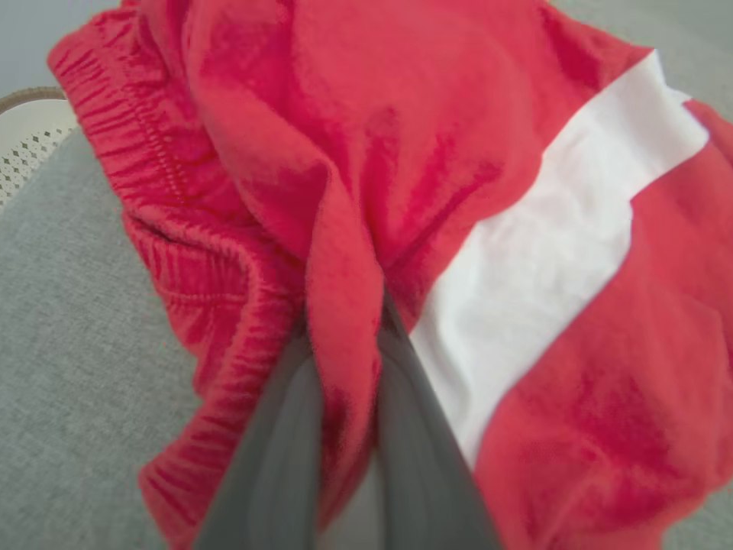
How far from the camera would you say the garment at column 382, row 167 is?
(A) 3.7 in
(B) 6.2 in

(A) 3.7 in

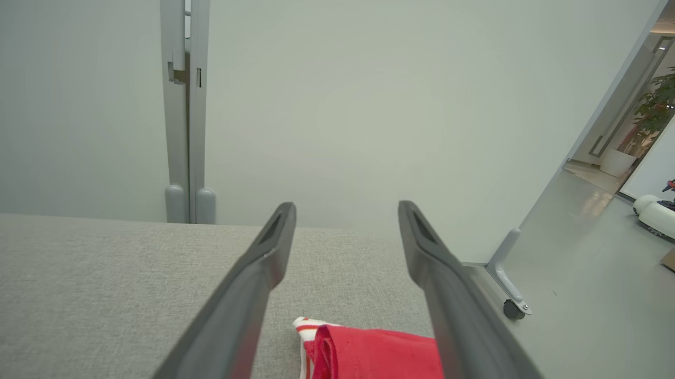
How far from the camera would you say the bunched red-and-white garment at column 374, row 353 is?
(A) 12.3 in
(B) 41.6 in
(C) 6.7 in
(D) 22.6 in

(C) 6.7 in

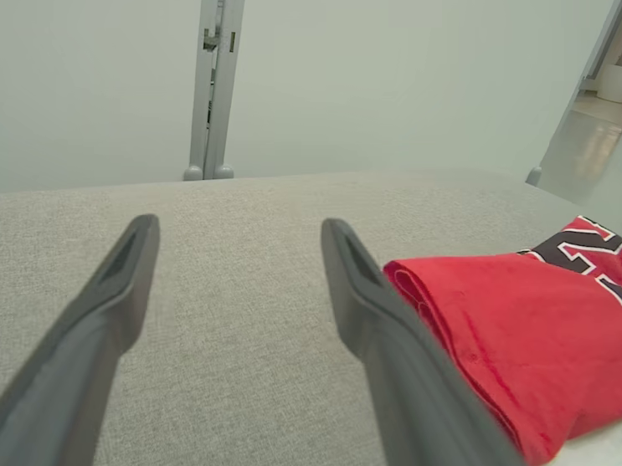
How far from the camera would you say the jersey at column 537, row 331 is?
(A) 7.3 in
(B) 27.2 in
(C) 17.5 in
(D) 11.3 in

(D) 11.3 in

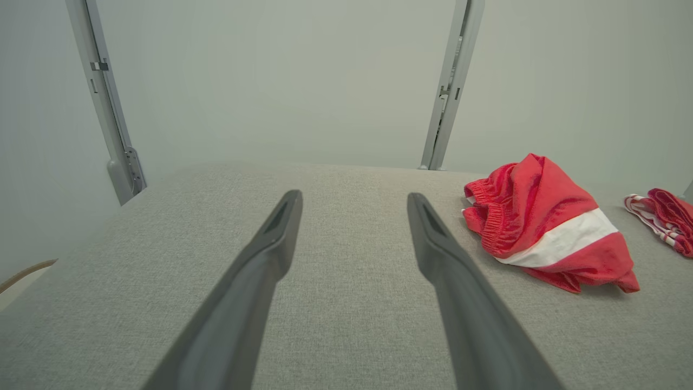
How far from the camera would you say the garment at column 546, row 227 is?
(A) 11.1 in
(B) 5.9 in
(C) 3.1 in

(A) 11.1 in

